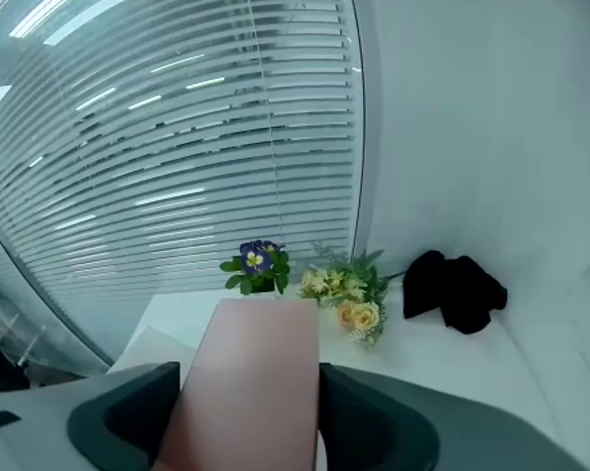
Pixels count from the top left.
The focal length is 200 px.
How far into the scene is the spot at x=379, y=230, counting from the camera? Roughly 42.4 cm.
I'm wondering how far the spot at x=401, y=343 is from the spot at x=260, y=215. Roughly 35.9 cm.
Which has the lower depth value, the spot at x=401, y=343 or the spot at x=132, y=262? The spot at x=401, y=343.
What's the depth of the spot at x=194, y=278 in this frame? Roughly 45.4 cm.
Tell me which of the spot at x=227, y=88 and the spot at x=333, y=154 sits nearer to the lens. The spot at x=227, y=88.
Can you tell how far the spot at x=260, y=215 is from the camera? Roughly 41.3 cm.
